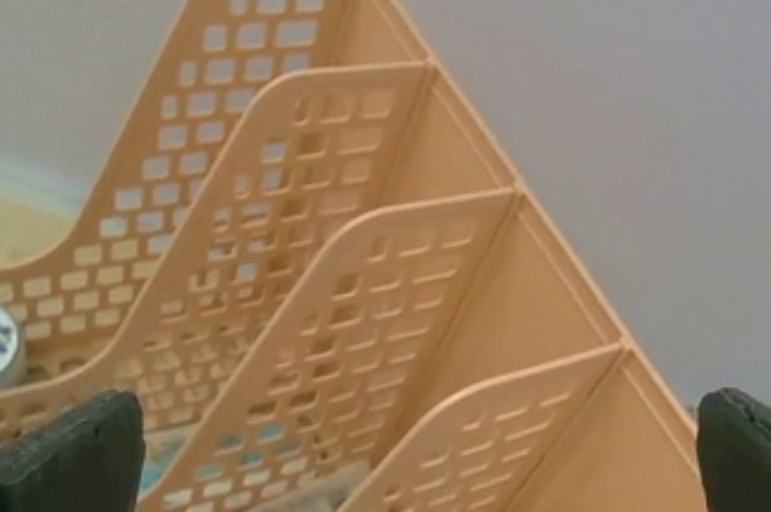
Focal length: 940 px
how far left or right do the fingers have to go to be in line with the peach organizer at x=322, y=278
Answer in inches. The off-center distance of the peach organizer from the gripper centerline is 1.5 inches to the left.
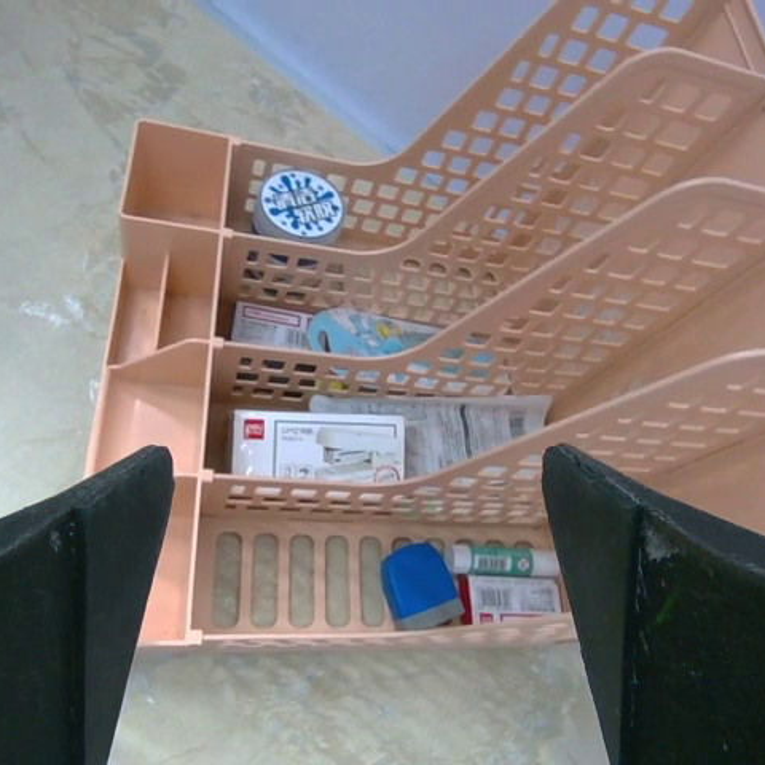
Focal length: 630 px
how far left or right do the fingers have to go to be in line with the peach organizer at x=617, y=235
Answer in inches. The off-center distance of the peach organizer from the gripper centerline is 4.6 inches to the right.
